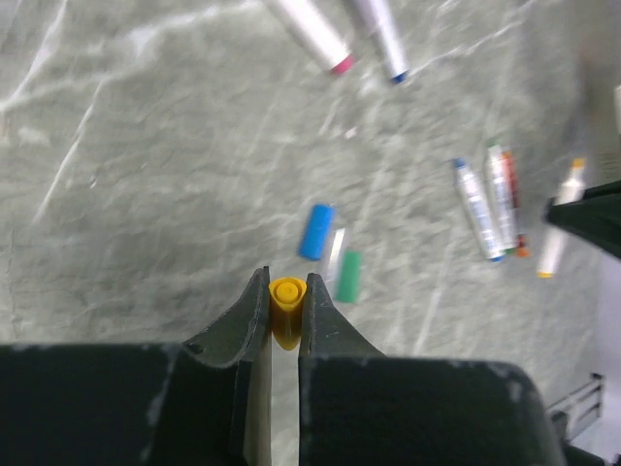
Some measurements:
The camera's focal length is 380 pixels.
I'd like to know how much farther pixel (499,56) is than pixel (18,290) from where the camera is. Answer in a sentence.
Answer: Relative to the camera, pixel (499,56) is deeper than pixel (18,290) by 211 millimeters.
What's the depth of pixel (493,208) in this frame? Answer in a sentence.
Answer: The photo places pixel (493,208) at a depth of 349 millimeters.
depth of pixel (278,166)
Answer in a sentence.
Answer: From where the picture was taken, pixel (278,166) is about 199 millimeters away.
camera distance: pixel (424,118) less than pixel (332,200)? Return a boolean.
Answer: False
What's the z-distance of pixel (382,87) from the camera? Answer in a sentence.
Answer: Pixel (382,87) appears at a camera distance of 246 millimeters.
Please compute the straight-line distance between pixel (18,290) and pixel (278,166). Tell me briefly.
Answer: Straight-line distance, pixel (18,290) to pixel (278,166): 122 millimeters.
